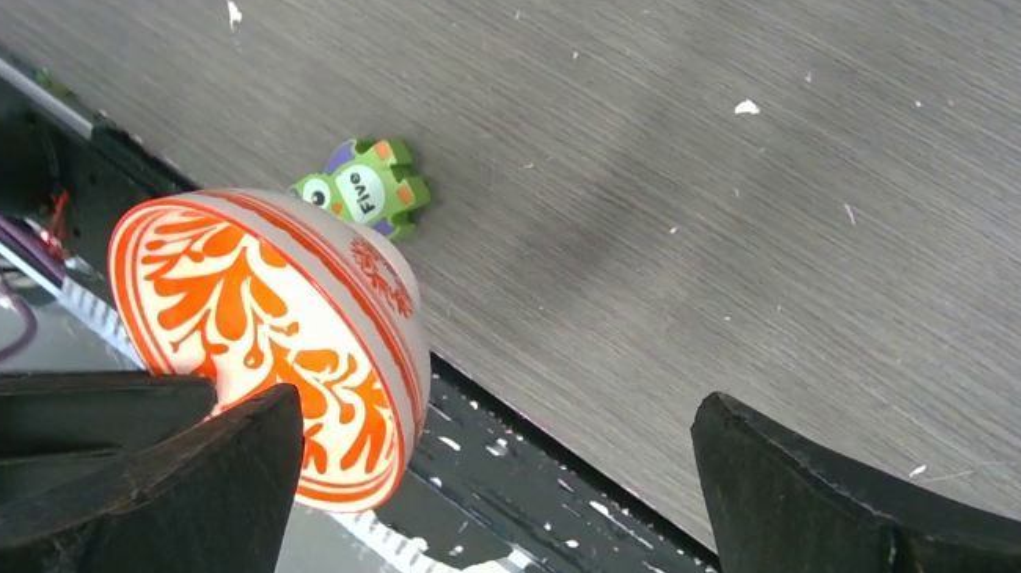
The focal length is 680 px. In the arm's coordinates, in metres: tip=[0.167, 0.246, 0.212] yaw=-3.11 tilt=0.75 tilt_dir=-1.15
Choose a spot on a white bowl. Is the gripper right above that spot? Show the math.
White bowl: at (266, 292)
Where the gripper would land: (638, 280)
Gap right in the image: about -0.112 m
Gap up in the image: about 0.009 m
Image right, in the arm's axes = (cos(yaw), sin(yaw)) = (cos(-3.11), sin(-3.11)) = (-1.000, -0.032)
Image up, in the arm's axes = (-sin(yaw), cos(yaw)) = (0.032, -1.000)
Move = gap right * image right + gap up * image up = -0.112 * (-1.000, -0.032) + 0.009 * (0.032, -1.000) = (0.112, -0.005) m
Target = tip + move = (0.167, 0.246) + (0.112, -0.005) = (0.279, 0.241) m
Distance to move = sqrt(0.112^2 + (-0.005)^2) = 0.112 m
Lined up (within 0.02 m)? 0.112 >= 0.02, so no
